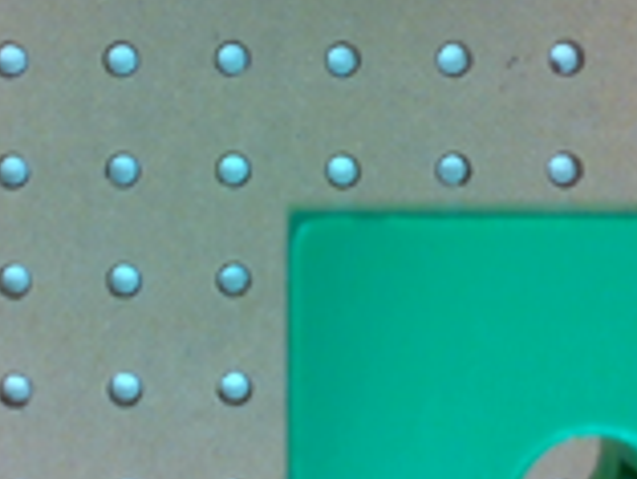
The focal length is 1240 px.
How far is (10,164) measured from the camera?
28.1 cm

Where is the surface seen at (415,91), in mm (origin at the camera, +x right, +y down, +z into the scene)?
(22, -34, 283)

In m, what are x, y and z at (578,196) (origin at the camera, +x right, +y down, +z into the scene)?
(0.059, -0.010, 0.287)

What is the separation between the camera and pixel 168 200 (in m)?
0.283

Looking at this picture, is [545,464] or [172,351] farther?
[172,351]

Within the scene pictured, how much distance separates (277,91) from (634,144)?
0.269 ft

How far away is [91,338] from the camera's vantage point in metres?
0.285

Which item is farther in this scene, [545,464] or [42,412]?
[42,412]

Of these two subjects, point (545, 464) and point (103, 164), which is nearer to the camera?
point (545, 464)

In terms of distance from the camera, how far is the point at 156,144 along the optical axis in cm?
28.1

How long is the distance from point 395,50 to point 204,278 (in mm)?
68

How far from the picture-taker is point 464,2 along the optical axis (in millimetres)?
282

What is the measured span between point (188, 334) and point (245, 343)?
13mm

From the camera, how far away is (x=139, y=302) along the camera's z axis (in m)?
0.285

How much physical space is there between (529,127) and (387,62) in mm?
36

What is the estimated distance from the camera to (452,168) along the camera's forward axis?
0.288 meters

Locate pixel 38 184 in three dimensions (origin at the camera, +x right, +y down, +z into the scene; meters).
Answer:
(-0.064, -0.012, 0.281)

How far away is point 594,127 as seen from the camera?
0.286 meters

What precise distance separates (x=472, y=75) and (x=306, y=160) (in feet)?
0.139

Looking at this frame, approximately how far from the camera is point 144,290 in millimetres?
284

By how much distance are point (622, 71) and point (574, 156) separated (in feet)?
0.072
